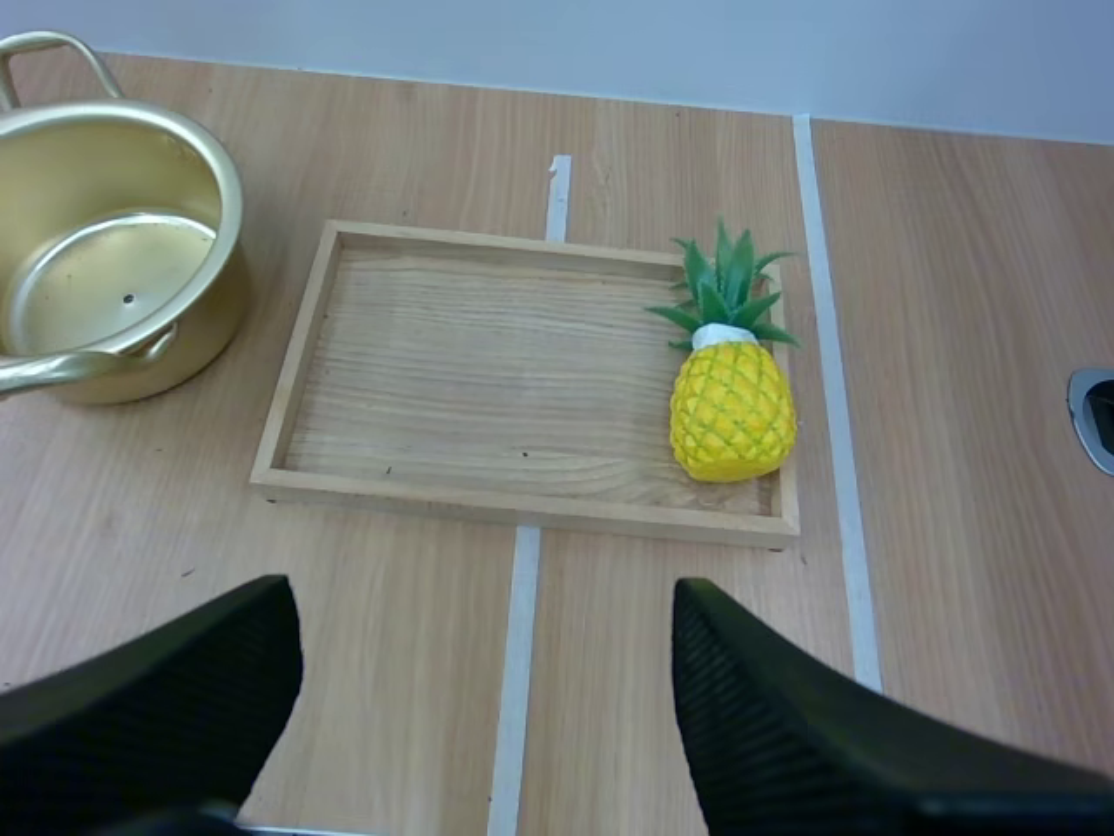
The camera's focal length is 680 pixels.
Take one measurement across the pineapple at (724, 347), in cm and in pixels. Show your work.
True size ≈ 10.9 cm
Edges: (715, 263), (740, 479)
Size in pixels = √((740 - 715)² + (479 - 263)²) = 217 px
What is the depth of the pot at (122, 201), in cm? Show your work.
True size ≈ 15.5 cm
Edges: (124, 100), (124, 399)
Size in pixels = 399 - 100 = 299 px
Distance from the camera = focal length × true size / size in pixels = 680 × 15.5 / 299 = 35.3 cm
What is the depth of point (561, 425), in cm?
35.3
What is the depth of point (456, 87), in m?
0.465
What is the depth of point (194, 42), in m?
0.451
